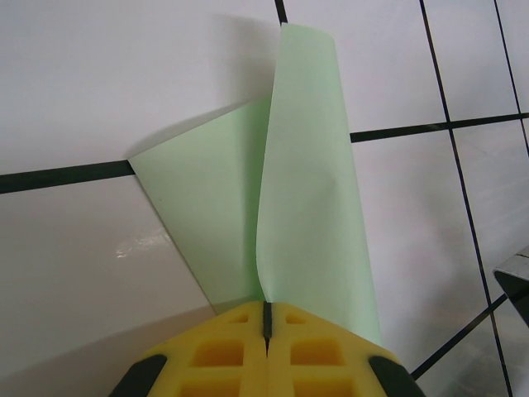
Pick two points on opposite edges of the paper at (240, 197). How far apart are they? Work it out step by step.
Physical span ≈ 5.9 cm
Edge pixels: (157, 210), (356, 180)
Span in pixels = √((356 − 157)² + (210 − 180)²) = 201 px
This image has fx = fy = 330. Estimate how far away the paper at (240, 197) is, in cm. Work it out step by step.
Distance from the camera = focal length × physical span / span in pixels = 330 × 5.9 / 201 = 9.7 cm
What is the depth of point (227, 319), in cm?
7.9
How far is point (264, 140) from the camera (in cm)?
10.7
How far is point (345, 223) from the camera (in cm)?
9.7
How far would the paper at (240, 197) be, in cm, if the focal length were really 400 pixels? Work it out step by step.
Distance from the camera = focal length × physical span / span in pixels = 400 × 5.9 / 201 = 11.7 cm
